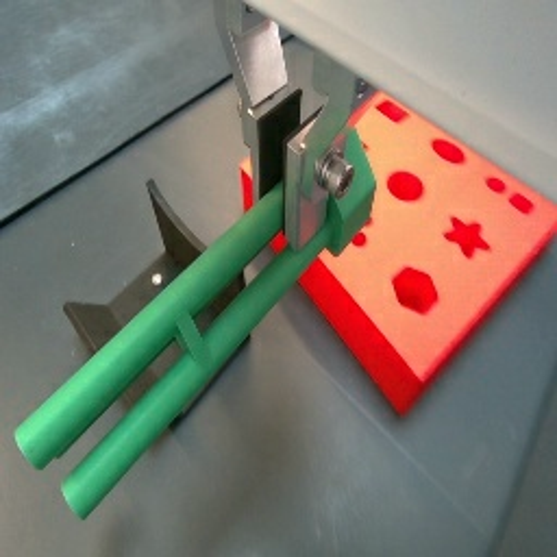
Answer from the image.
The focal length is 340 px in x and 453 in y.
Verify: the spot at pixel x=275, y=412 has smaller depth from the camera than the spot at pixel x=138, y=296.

yes

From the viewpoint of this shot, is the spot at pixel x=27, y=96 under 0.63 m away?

yes

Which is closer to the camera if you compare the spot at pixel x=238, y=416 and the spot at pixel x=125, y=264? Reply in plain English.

The nearer to the camera, of the spot at pixel x=238, y=416 and the spot at pixel x=125, y=264, is the spot at pixel x=238, y=416.

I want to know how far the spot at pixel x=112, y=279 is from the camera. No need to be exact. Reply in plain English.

The spot at pixel x=112, y=279 lies at roughly 0.34 m from the camera.

